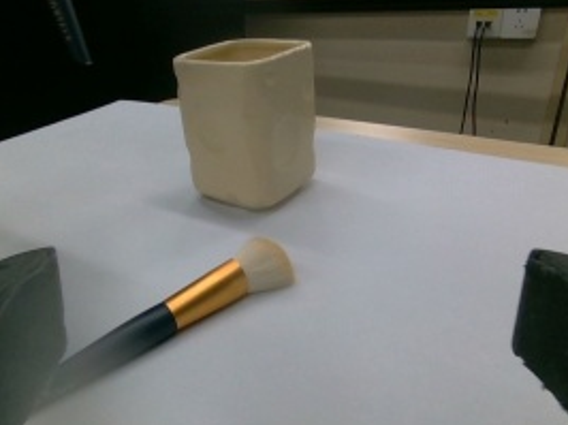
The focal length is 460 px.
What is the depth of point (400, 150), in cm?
42.4
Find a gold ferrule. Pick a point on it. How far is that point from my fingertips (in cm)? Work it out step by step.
Where the fingertips would meet: at (281, 267), depth ≈ 11.2 cm
Gold ferrule: at (218, 289), depth ≈ 24.9 cm
Ahead = object depth - fingertip depth = 24.9 - 11.2 = 13.7 cm
Right of the fingertips ≈ -2.2 cm
Down from the fingertips ≈ 2.2 cm
Distance = sqrt(ahead^2 + right^2 + down^2) = sqrt(13.7^2 + (-2.2)^2 + 2.2^2) = 14.0 cm
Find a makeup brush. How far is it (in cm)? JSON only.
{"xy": [257, 270], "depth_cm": 25.7}
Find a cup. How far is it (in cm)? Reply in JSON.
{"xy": [244, 77], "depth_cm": 29.1}
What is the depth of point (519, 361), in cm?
20.6
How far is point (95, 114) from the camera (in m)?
0.652
